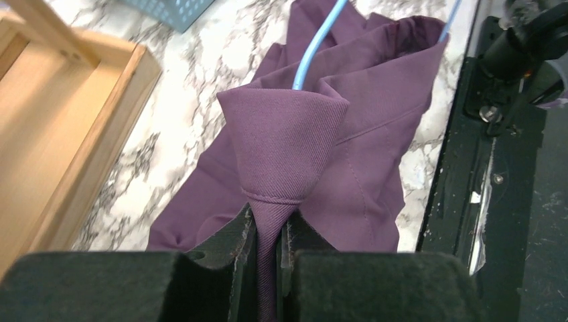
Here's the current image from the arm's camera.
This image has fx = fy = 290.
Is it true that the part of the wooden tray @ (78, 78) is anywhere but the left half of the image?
No.
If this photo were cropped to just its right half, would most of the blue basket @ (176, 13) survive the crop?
No.
